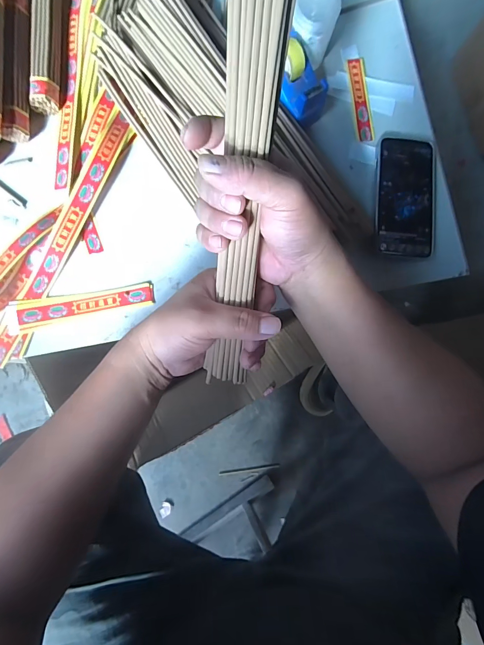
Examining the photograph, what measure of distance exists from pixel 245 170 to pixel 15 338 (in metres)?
0.33

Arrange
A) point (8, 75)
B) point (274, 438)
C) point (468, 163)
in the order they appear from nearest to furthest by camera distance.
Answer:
point (8, 75), point (274, 438), point (468, 163)

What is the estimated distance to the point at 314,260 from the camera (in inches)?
10.23

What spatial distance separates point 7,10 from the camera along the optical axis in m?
0.38

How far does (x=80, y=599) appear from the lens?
31.0cm

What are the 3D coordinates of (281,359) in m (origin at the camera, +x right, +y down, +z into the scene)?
(0.068, 0.064, 0.575)

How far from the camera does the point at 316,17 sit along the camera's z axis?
0.38 m

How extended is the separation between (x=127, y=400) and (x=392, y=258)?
35.2 cm

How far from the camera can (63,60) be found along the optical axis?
403 millimetres

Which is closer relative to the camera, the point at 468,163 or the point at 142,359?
the point at 142,359

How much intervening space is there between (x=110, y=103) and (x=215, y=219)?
296 mm

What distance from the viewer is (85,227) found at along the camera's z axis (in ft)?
1.28

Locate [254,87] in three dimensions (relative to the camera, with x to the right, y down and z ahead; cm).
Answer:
(0.8, -14.9, 21.0)

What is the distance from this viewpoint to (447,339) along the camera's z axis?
0.86m

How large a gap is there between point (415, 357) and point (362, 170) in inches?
10.91

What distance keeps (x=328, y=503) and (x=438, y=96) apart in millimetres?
1059

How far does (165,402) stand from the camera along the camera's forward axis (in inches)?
22.44

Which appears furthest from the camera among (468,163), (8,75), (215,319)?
(468,163)

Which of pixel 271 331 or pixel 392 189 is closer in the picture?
pixel 271 331

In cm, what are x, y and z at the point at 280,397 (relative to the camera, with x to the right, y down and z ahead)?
(9.7, 18.8, 83.1)

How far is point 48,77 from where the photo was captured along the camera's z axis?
1.261 ft

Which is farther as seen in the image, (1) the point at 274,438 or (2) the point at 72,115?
(1) the point at 274,438

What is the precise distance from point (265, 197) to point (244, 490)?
75.5cm
